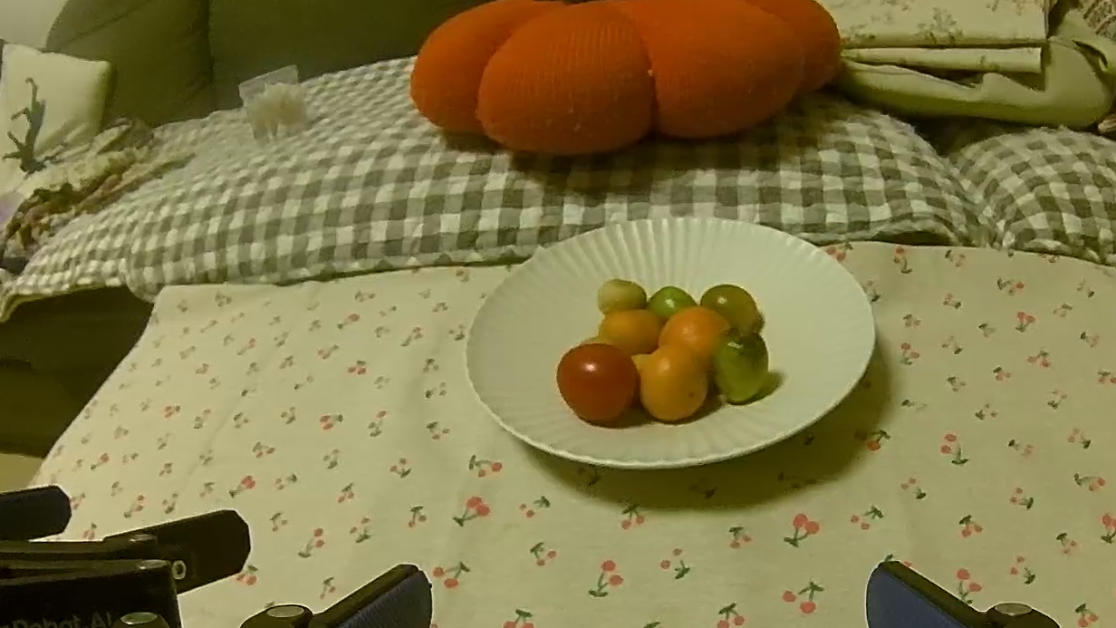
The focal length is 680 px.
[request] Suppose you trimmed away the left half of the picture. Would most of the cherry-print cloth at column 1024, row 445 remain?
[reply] yes
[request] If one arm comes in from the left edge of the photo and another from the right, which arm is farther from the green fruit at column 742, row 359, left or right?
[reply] left
